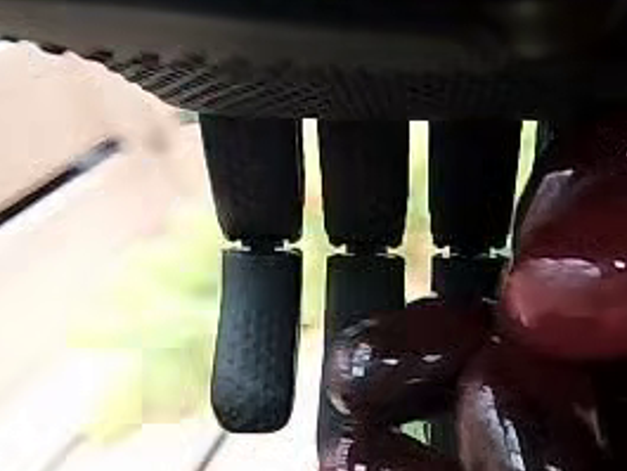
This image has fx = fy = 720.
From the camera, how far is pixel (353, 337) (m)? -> 0.103 m.
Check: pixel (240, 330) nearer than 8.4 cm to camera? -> No.
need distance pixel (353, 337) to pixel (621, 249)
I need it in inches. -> 1.6 in.
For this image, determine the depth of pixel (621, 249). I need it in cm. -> 7.5 cm.
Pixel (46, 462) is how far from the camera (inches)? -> 10.7 in.
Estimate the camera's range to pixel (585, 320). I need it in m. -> 0.075 m.
